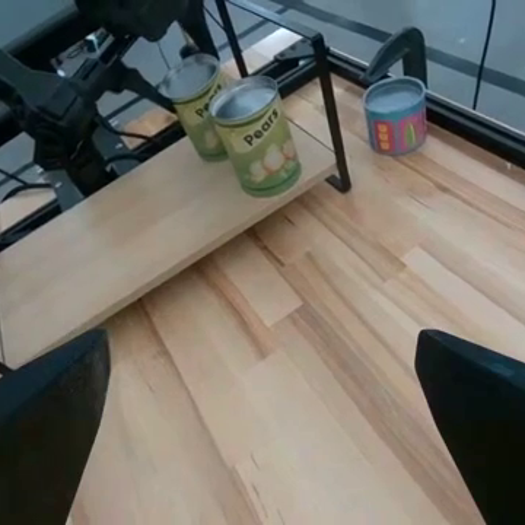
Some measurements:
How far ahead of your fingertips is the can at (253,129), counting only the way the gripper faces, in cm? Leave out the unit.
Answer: 35.3
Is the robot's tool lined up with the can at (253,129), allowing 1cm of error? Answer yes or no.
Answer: no
